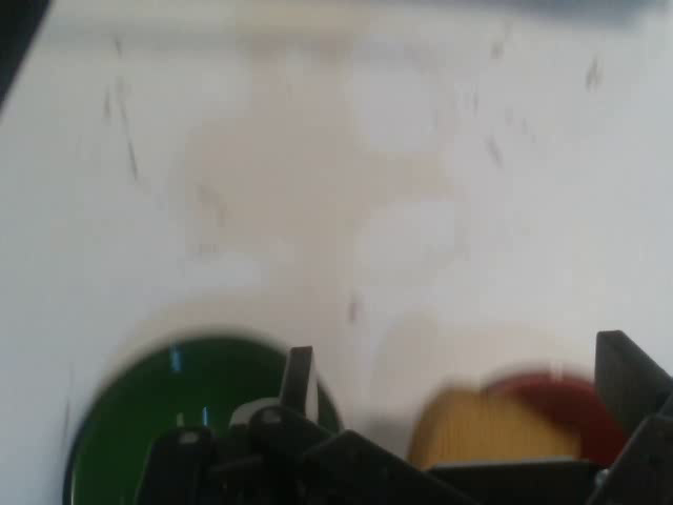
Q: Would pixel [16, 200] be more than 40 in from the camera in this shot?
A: No
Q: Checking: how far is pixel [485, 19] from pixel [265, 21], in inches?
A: About 7.1 in
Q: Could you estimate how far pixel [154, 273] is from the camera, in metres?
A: About 0.432 m
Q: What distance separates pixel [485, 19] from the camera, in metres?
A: About 0.531 m
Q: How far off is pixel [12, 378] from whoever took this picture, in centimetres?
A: About 40.1 cm
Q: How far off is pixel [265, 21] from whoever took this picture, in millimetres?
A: About 516 mm
